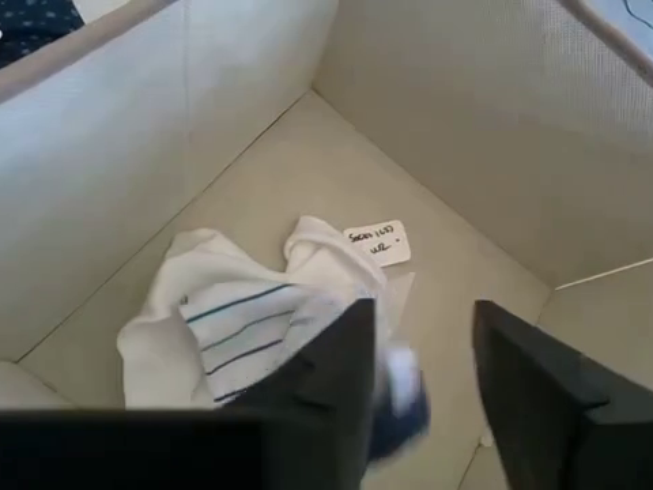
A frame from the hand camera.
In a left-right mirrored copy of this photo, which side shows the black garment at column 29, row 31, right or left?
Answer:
right
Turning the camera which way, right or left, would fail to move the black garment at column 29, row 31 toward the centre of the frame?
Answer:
right
